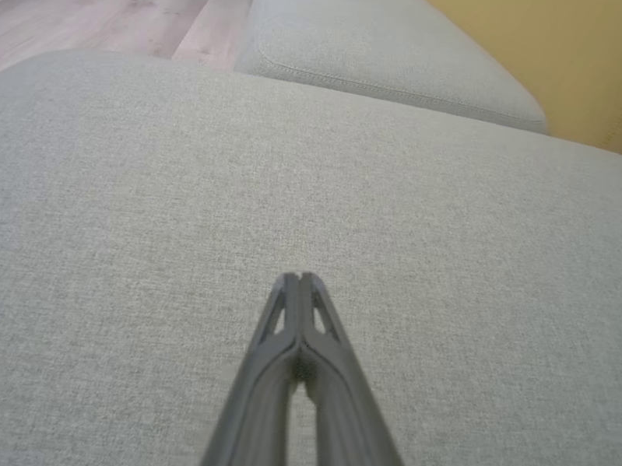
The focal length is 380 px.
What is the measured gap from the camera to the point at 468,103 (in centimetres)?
63.8

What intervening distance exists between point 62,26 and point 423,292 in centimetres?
169.8

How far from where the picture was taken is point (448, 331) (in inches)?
8.35

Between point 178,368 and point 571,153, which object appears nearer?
point 178,368

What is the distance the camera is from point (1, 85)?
322mm

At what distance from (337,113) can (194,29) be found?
5.125 ft

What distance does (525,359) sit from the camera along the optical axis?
21.1 centimetres

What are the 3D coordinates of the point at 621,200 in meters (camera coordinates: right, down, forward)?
(0.299, -0.032, 0.370)

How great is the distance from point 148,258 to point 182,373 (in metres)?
0.07

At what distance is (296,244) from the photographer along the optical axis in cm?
23.2

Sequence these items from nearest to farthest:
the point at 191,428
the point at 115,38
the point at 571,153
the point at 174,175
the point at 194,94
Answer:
the point at 191,428, the point at 174,175, the point at 194,94, the point at 571,153, the point at 115,38

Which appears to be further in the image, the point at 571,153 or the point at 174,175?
the point at 571,153

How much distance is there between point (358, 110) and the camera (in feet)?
1.33

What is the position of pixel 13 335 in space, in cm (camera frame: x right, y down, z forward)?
(-13.3, 4.6, 15.9)

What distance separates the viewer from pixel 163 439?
0.15 metres

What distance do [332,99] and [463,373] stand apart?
317mm

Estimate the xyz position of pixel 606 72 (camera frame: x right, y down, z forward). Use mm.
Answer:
(492, -268, 645)

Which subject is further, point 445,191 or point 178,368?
point 445,191

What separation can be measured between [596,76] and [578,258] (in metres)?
0.56

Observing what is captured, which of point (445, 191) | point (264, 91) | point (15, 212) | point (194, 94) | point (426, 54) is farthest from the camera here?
point (426, 54)

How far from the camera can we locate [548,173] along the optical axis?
0.38 meters

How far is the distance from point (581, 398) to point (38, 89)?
1.489 feet

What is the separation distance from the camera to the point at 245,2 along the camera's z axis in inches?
84.22
